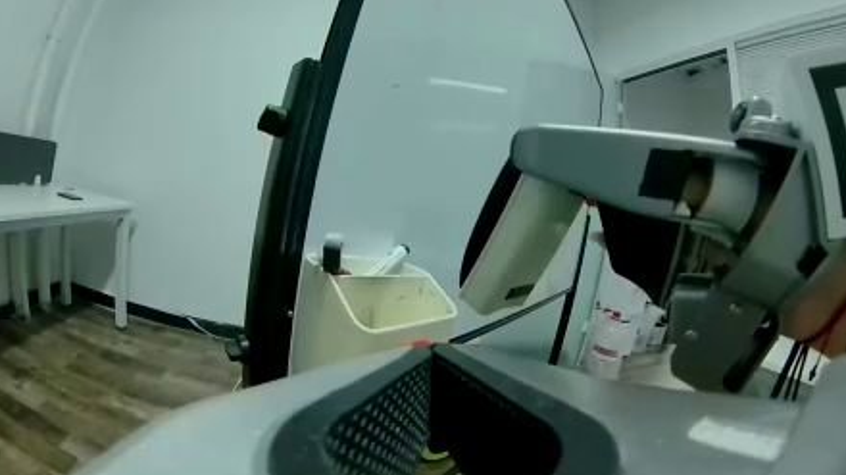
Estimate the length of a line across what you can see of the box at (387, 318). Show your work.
Physical size ≈ 14.2 cm
Opposite edges: (294, 314), (454, 321)
Apparent size = √((454 - 294)² + (321 - 314)²) = 160 px
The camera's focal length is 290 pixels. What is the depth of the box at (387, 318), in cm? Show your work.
Distance = focal length × physical size / apparent size = 290 × 14.2 / 160 = 25.7 cm
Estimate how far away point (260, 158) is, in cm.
155.6
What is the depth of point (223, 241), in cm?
152.8
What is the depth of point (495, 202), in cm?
16.2
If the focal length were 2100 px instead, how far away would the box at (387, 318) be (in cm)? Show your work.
Distance = focal length × physical size / apparent size = 2100 × 14.2 / 160 = 186.4 cm
